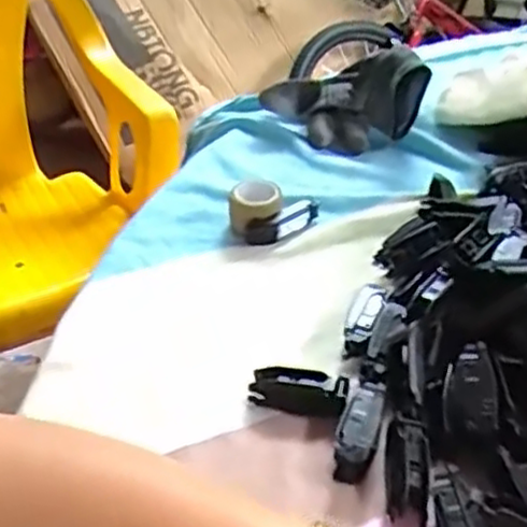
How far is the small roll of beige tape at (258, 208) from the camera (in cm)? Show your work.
Opposite edges: (243, 181), (243, 236)
Physical size ~ 3.6 cm
Size in pixels = 236 - 181 = 55 px
Focal length ~ 760 px
Distance = focal length * physical size / size in pixels = 760 * 3.6 / 55 = 49.7 cm
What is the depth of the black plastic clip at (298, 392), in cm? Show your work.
Opposite edges: (248, 385), (347, 397)
Physical size ~ 4.9 cm
Size in pixels = sqrt((347 - 248)**2 + (397 - 385)**2) = 100 px
Distance = focal length * physical size / size in pixels = 760 * 4.9 / 100 = 37.2 cm
